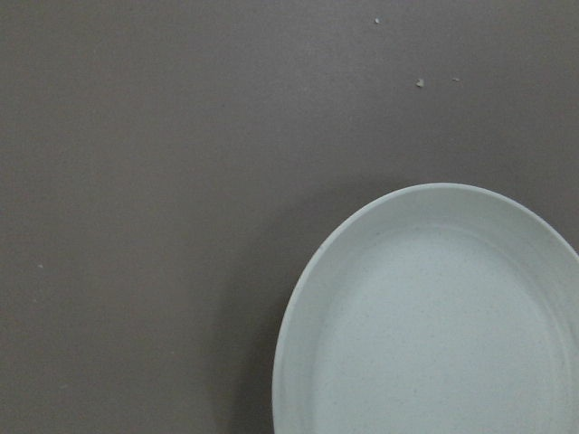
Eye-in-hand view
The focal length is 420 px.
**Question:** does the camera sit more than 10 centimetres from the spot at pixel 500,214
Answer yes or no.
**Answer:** yes

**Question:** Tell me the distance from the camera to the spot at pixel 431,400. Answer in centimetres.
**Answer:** 21.4

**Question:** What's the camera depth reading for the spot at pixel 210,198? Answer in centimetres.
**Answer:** 20.8

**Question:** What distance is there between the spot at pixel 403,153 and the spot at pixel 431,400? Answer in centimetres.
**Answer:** 13.5

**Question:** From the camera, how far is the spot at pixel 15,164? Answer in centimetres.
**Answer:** 18.7

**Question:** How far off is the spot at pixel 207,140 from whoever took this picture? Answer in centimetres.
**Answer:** 21.4

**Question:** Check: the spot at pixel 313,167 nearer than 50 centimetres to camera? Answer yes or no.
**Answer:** yes

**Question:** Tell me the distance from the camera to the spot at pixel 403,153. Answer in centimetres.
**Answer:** 24.6

